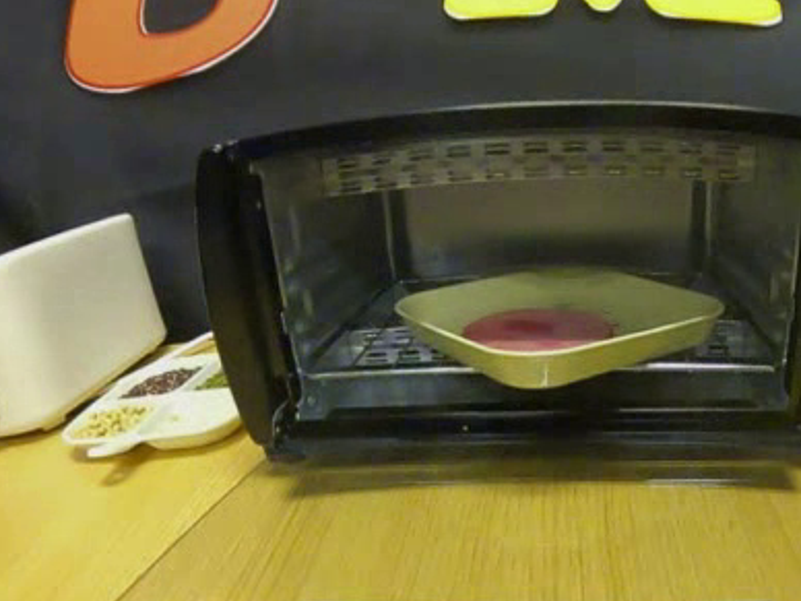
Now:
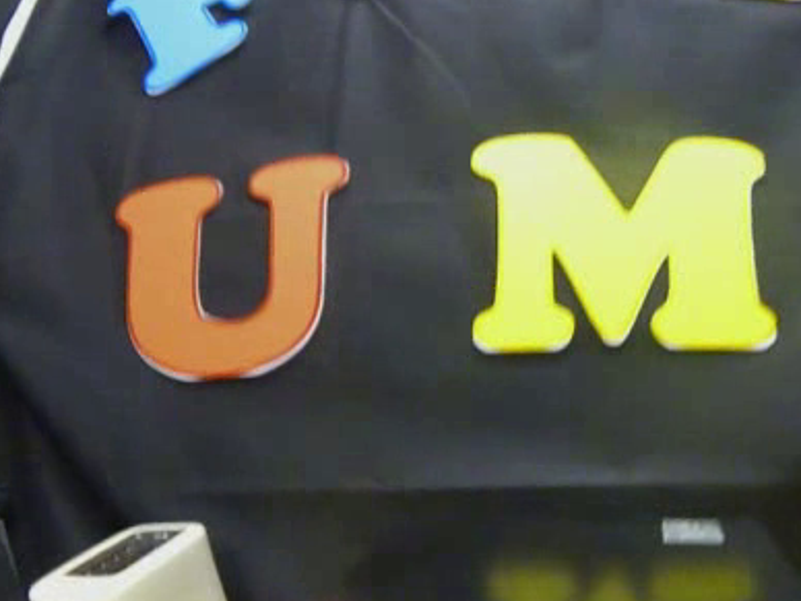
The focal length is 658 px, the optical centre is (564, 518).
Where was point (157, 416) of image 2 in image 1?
[89, 137]
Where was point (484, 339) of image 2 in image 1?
[456, 9]
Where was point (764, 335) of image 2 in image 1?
[769, 15]
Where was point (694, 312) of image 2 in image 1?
out of view
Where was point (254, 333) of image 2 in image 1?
[201, 36]
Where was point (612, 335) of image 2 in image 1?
[601, 3]
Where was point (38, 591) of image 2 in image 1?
out of view
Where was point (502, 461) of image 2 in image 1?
hidden
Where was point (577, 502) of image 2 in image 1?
hidden
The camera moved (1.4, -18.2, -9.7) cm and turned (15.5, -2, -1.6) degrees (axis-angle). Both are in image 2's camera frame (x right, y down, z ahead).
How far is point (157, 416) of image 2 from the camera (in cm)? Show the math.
In image 1: (89, 137)
Lens distortion: too large to triangulate
Depth by eye ~ 64.4 cm
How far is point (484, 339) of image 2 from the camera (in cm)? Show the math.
In image 1: (456, 9)
Lens distortion: too large to triangulate
Depth by eye ~ 65.4 cm
